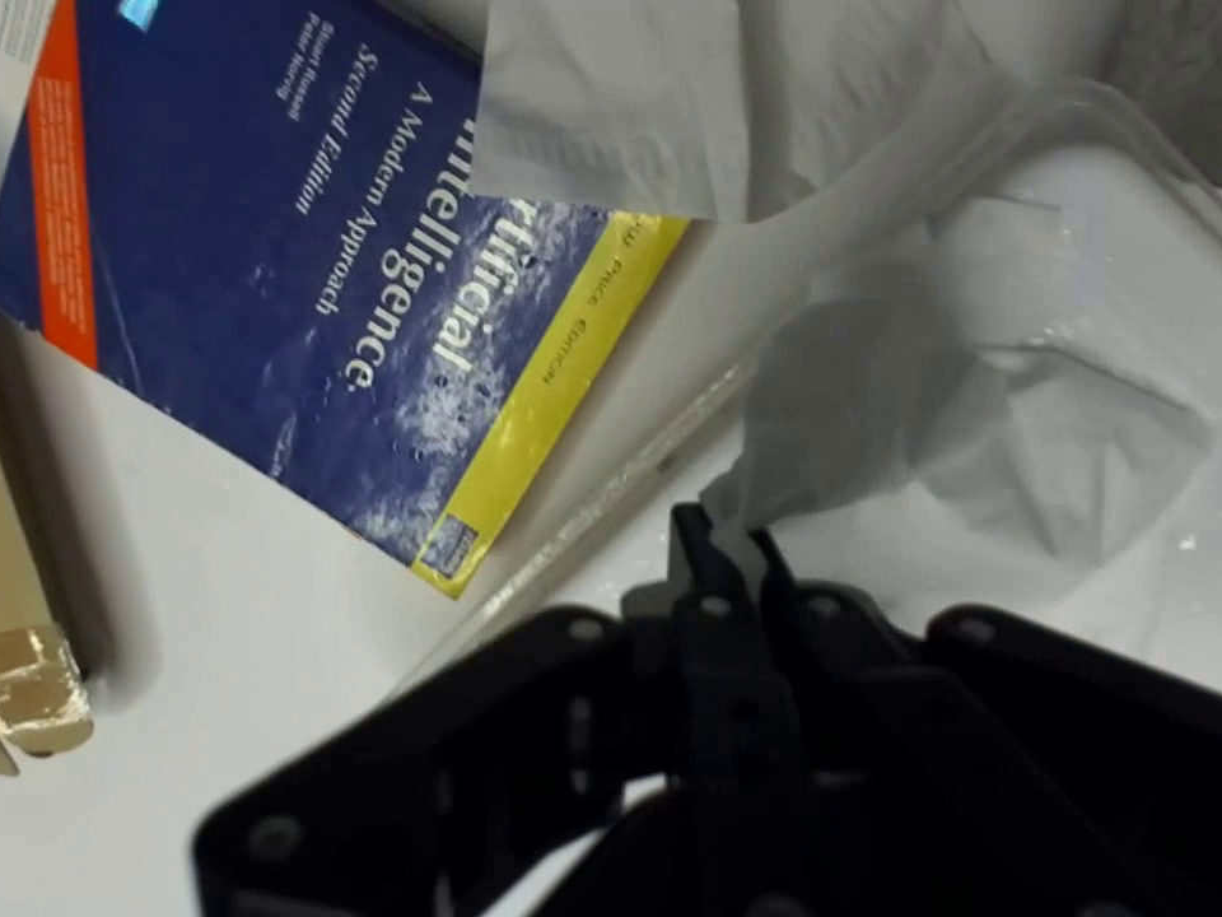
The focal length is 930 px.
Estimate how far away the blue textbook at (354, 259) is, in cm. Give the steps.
True size ≈ 23.6 cm
Edge pixels: (40, 61), (578, 400)
Apparent size = √((578 - 40)² + (400 - 61)²) = 636 px
Depth = focal length × true size / apparent size = 930 × 23.6 / 636 = 34.5 cm
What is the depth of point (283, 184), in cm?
34.3
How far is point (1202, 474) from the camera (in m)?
0.230
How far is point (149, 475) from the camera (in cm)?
44.5
